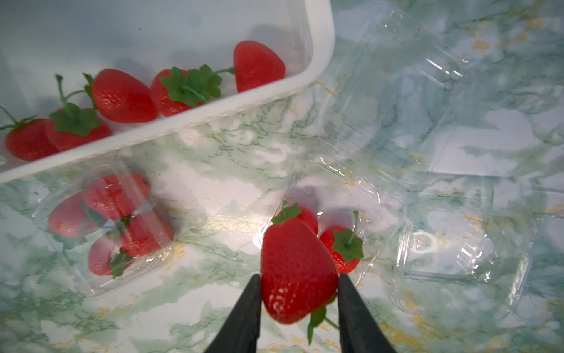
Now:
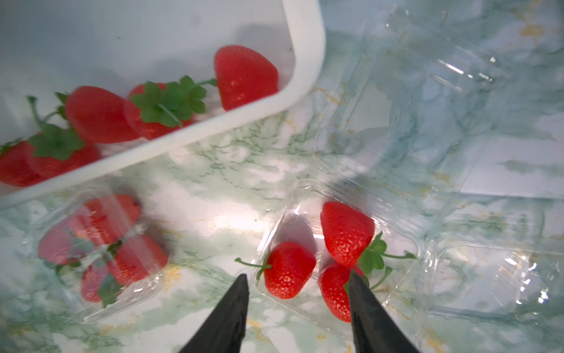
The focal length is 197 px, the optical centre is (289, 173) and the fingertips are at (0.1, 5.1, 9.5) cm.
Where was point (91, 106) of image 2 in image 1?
[115, 87]
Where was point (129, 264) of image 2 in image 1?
[141, 235]
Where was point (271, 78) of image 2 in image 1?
[281, 70]
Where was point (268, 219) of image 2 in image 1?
[270, 196]
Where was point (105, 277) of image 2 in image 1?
[115, 249]
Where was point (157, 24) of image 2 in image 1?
[181, 21]
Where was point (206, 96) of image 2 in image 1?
[222, 84]
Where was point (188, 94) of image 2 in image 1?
[207, 80]
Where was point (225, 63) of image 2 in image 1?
[244, 54]
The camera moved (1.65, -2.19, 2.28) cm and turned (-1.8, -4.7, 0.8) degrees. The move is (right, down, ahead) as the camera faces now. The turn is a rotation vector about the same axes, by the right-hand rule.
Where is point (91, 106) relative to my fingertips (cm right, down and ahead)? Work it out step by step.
Match in image 1: (115, 87)
Lens distortion: small
Corrected for the turn = (115, 87) rotated by (1.8, 4.7, -0.8) degrees = (139, 88)
Disparity in x = 139 - 91 = 48 px
Pixels from centre = 139 - 289 = -150 px
Depth = (focal length * move right - pixels from centre * move ahead) / disparity = (197 * 1.65 - (-150) * 2.28) / 48 = (325.05 - (-342)) / 48 = 667.05 / 48 = 13.9 cm
Right of the camera ≈ -14.1 cm
Down from the camera ≈ -4.4 cm
Offset = (right, down, depth) - fingertips = (-14.1, -4.4, 13.9) - (0.1, 5.1, 9.5) = (-14.2, -9.5, 4.4) cm
Between the fingers? no
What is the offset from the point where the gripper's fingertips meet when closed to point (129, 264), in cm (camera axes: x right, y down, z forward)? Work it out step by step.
Match in image 1: (141, 235)
Lens distortion: small
Corrected for the turn = (141, 235) rotated by (1.8, 4.7, -0.8) degrees = (167, 227)
Disparity in x = 167 - 129 = 38 px
Pixels from centre = 167 - 289 = -122 px
Depth = (focal length * move right - pixels from centre * move ahead) / disparity = (197 * 1.65 - (-122) * 2.28) / 38 = (325.05 - (-278.16)) / 38 = 603.21 / 38 = 15.9 cm
Right of the camera ≈ -13.1 cm
Down from the camera ≈ 6.8 cm
Offset = (right, down, depth) - fingertips = (-13.1, 6.8, 15.9) - (0.1, 5.1, 9.5) = (-13.2, 1.7, 6.4) cm
Between the fingers? no
